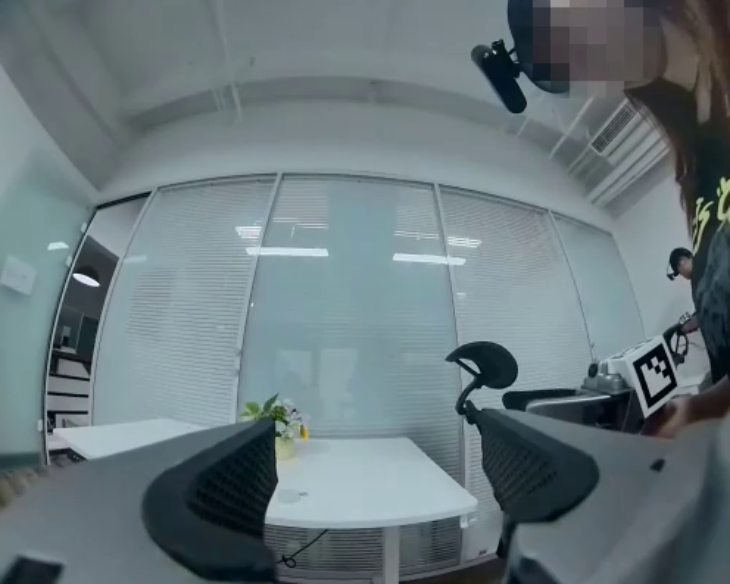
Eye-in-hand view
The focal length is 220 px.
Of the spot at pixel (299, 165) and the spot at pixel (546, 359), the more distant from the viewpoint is the spot at pixel (299, 165).
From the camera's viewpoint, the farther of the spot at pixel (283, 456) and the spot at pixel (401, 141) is the spot at pixel (401, 141).
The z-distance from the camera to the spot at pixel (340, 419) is 0.9 m.
